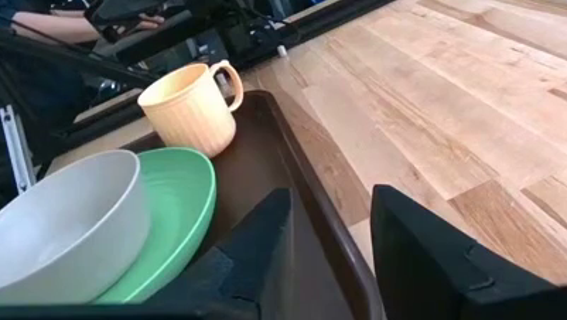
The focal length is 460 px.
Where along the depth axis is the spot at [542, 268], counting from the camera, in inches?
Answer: 10.4
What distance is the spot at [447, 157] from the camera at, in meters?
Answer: 0.372
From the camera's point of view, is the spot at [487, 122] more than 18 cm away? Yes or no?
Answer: Yes
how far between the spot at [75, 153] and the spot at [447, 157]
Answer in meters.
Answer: 0.602
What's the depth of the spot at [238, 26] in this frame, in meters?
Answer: 0.725
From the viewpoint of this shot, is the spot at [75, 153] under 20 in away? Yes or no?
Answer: No
